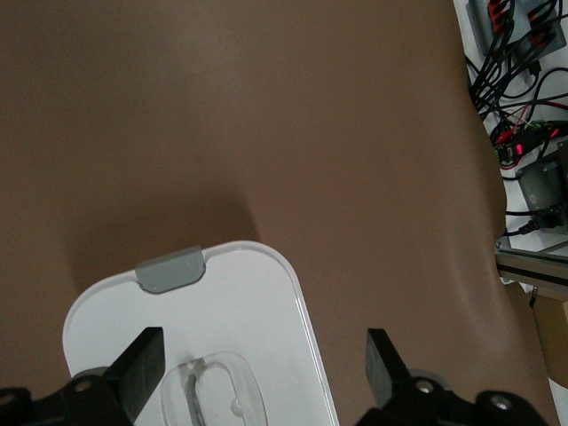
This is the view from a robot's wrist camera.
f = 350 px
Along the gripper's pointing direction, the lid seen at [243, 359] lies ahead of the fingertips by 7.1 inches.
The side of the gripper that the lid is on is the left.
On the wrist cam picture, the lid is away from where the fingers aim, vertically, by 4.0 inches down.
